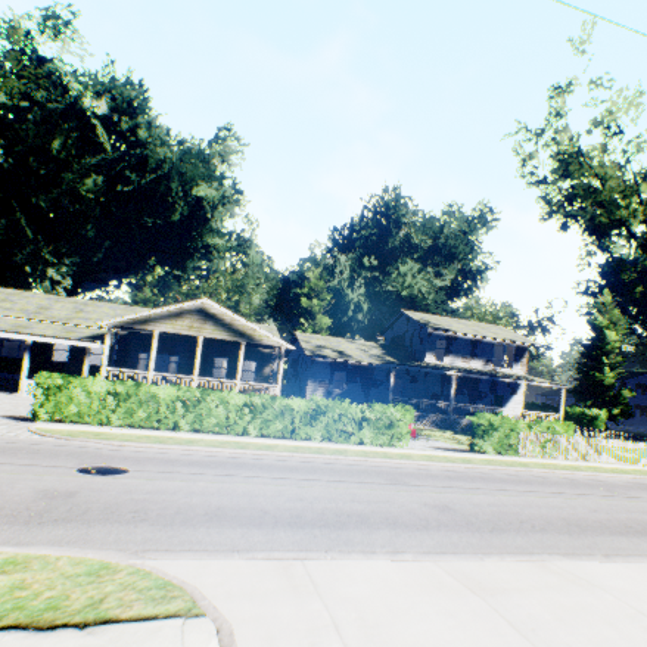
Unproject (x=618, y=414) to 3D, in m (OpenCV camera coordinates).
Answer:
(37.69, 11.77, 57.84)

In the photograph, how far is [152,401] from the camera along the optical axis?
714 inches

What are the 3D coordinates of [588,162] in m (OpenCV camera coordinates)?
(16.31, -9.74, 28.88)

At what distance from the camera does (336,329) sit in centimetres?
6405

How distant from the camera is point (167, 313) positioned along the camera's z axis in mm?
28236

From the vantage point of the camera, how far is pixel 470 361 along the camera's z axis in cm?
4115

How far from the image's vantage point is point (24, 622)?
4.38m

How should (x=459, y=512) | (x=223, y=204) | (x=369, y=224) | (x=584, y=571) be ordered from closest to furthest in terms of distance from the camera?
1. (x=584, y=571)
2. (x=459, y=512)
3. (x=223, y=204)
4. (x=369, y=224)

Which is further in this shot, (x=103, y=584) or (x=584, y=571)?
(x=584, y=571)

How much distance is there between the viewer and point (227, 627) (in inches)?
181

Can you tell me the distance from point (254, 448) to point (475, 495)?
24.3 feet

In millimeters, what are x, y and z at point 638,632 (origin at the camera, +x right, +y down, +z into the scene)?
(3833, 3760, 5316)

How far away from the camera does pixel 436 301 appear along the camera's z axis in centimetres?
5707

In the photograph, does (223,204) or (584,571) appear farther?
(223,204)

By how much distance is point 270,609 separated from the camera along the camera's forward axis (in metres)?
5.10

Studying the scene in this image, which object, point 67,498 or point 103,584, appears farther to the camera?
point 67,498

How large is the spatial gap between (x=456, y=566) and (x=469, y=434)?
89.7ft

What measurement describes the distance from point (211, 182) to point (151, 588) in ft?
184

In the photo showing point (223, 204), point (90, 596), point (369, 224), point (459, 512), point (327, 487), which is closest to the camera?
point (90, 596)

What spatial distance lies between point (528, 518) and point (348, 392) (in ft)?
91.4

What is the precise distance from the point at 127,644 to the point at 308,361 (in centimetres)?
3399

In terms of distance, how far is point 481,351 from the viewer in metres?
41.5

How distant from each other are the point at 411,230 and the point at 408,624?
2284 inches
